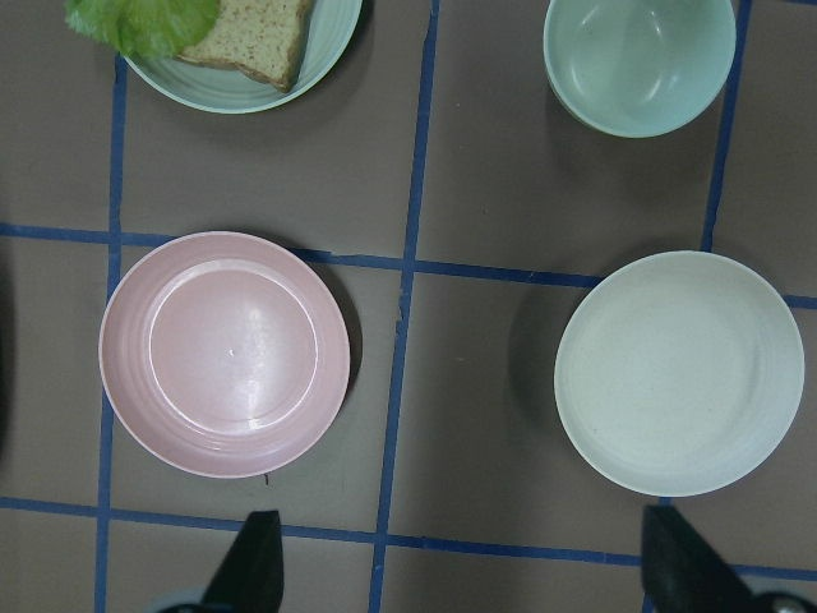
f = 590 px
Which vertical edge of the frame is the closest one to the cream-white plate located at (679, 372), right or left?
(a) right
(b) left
a

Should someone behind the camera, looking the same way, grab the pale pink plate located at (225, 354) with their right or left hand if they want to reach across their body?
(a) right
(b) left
a

